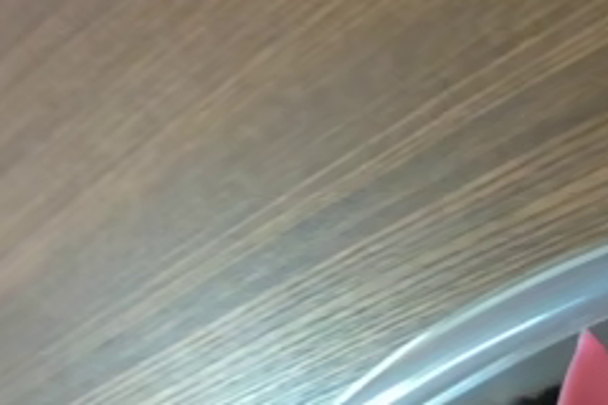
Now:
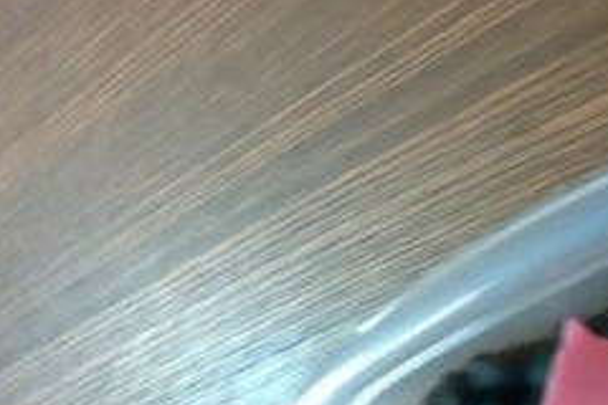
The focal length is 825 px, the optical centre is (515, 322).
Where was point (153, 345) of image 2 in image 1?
[171, 403]
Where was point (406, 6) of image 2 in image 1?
[398, 99]
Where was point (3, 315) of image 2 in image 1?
[41, 371]
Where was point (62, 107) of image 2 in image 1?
[96, 184]
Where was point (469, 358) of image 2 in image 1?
out of view
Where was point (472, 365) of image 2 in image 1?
out of view
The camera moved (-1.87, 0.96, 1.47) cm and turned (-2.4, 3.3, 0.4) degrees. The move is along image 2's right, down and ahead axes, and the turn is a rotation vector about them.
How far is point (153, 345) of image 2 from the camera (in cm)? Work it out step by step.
Same point in image 1: (171, 403)
Lens distortion: small
Without the rotation = (171, 403) rotated by (2.4, -3.3, -0.4) degrees = (116, 373)
Parallax in x = 116 − 153 = -37 px
Pixels from centre = 116 − 515 = -399 px
Depth = (focal length × move right − pixels from centre × move ahead) / parallax = (825 × (-1.87) − (-399) × 1.47) / (-37) = (-1542.75 − (-586.53)) / (-37) = -956.22 / (-37) = 25.8 cm
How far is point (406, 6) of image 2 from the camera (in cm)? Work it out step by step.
Same point in image 1: (398, 99)
Lens distortion: small
Without the rotation = (398, 99) rotated by (2.4, -3.3, -0.4) degrees = (346, 60)
Parallax in x = 346 − 406 = -60 px
Pixels from centre = 346 − 515 = -169 px
Depth = (focal length × move right − pixels from centre × move ahead) / parallax = (825 × (-1.87) − (-169) × 1.47) / (-60) = (-1542.75 − (-248.43)) / (-60) = -1294.32 / (-60) = 21.6 cm
